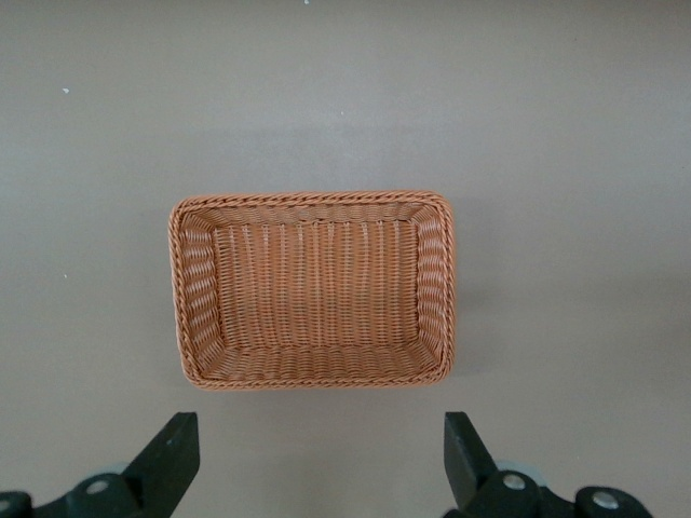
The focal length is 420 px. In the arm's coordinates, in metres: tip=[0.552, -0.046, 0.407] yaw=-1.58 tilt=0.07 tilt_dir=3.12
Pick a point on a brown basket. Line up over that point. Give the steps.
Brown basket: pixel (303, 288)
Where the gripper would land: (341, 264)
Gap right in the picture ≈ -0.051 m
Gap up in the picture ≈ -0.032 m
Picture right, in the arm's axes = (cos(yaw), sin(yaw)) = (cos(-1.58), sin(-1.58)) = (-0.009, -1.000)
Picture up, in the arm's axes = (-sin(yaw), cos(yaw)) = (1.000, -0.009)
Move = gap right × picture right + gap up × picture up = -0.051 × (-0.009, -1.000) + (-0.032) × (1.000, -0.009) = (-0.032, 0.051) m
New position = tip + move = (0.552, -0.046) + (-0.032, 0.051) = (0.520, 0.005) m
Length of the move = √((-0.032)² + 0.051²) = 0.060 m
Lined up to begin with (within 0.02 m)? 0.060 ≥ 0.02, so no
